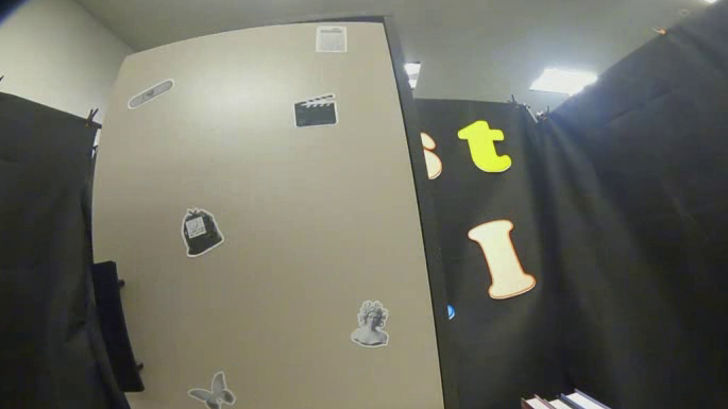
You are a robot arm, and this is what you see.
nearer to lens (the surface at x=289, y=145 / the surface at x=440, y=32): The surface at x=289, y=145.
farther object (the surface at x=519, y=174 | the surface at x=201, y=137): The surface at x=519, y=174.
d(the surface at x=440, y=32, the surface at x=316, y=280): 289.7 cm.
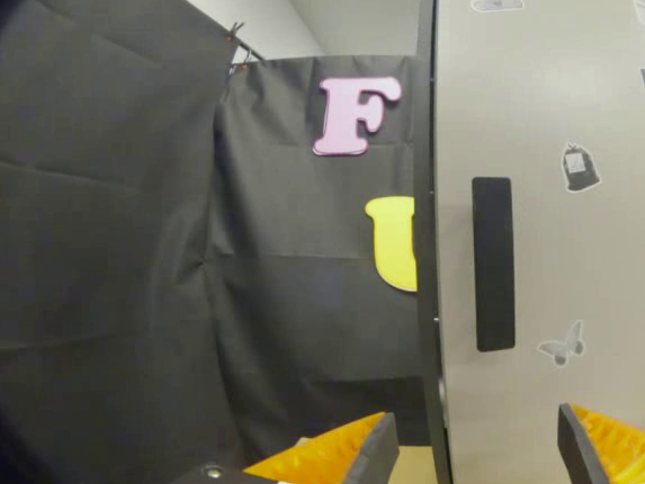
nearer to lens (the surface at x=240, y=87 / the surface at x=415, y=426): The surface at x=415, y=426.
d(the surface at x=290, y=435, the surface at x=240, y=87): 145.2 cm.
